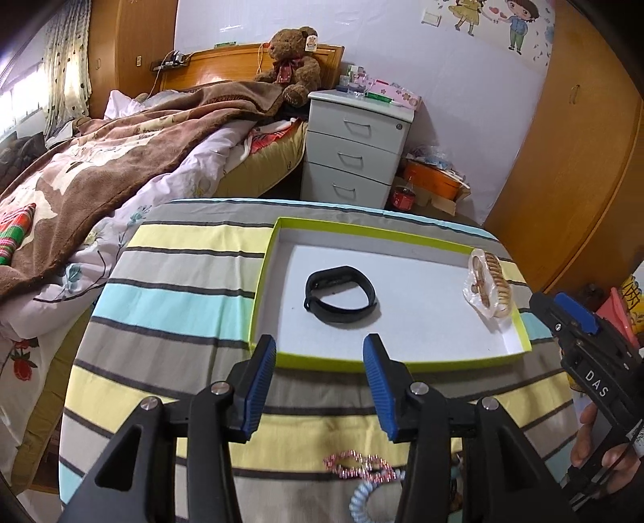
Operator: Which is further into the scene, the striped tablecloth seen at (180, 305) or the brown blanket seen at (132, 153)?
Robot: Probably the brown blanket.
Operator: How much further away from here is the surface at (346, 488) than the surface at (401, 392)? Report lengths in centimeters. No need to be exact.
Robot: It's 5 cm farther away.
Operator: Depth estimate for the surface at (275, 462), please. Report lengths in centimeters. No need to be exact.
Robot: The camera is 13 cm from the surface at (275, 462).
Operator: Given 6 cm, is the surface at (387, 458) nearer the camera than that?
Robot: no
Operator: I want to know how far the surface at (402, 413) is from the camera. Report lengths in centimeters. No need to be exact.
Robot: Depth: 7 cm.
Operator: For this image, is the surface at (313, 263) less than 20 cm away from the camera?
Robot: no
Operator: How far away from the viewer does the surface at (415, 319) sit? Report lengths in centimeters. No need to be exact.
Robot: I'd say 23 cm.
